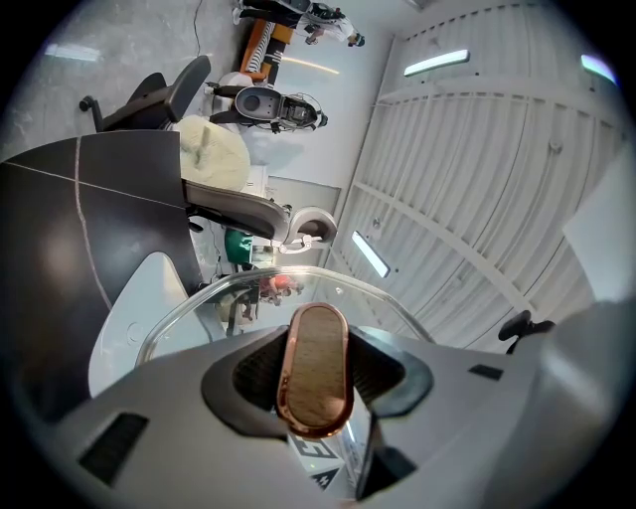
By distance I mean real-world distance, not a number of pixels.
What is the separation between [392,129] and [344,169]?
4.301 ft

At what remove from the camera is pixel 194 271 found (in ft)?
1.107

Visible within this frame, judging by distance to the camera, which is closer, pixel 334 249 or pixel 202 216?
pixel 202 216

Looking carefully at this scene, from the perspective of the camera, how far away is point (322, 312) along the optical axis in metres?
0.106

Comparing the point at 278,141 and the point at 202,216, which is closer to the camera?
the point at 202,216

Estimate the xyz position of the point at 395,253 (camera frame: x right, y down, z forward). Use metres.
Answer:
(1.273, 0.031, 2.276)

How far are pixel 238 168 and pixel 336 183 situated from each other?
9.821 ft

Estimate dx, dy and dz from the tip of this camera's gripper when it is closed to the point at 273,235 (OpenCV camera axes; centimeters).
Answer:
(-13.5, -10.1, 32.1)

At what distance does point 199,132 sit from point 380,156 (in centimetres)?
315.6

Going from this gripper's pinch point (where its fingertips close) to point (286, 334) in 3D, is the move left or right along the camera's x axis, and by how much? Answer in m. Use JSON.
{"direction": "left", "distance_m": 0.030}

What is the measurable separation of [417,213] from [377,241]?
3.326 feet

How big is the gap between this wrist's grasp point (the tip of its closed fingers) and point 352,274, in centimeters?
346.1

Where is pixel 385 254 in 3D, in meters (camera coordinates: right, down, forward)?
(1.201, 0.068, 2.498)

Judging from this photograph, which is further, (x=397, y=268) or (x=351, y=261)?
(x=351, y=261)

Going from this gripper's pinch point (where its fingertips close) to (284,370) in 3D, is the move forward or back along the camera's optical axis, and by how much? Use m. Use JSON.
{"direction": "back", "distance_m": 0.035}

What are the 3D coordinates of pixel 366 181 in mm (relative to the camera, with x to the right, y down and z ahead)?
(1100, -1559, 3075)

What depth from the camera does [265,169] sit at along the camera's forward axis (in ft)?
8.401

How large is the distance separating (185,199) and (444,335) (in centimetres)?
241.1

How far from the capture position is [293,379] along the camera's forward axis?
71mm

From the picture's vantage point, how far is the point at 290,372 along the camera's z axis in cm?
7.4

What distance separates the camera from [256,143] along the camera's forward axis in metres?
2.384

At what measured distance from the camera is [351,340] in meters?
0.096

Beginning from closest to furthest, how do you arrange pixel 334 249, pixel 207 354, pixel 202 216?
pixel 207 354 < pixel 202 216 < pixel 334 249

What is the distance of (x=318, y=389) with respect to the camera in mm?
68

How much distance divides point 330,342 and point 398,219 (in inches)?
101.12

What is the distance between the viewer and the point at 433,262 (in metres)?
1.623

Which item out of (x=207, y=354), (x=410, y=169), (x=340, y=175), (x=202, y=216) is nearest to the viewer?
(x=207, y=354)
